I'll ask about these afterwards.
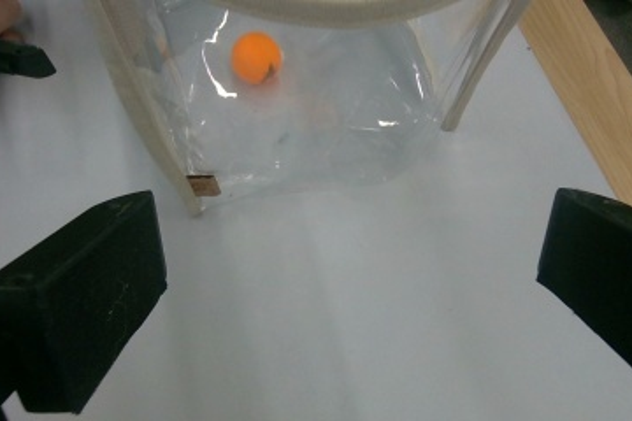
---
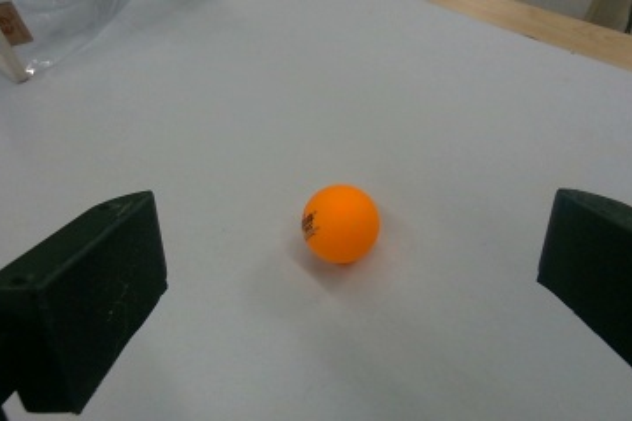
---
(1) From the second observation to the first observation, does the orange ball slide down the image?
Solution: no
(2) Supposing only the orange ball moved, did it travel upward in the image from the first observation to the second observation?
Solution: no
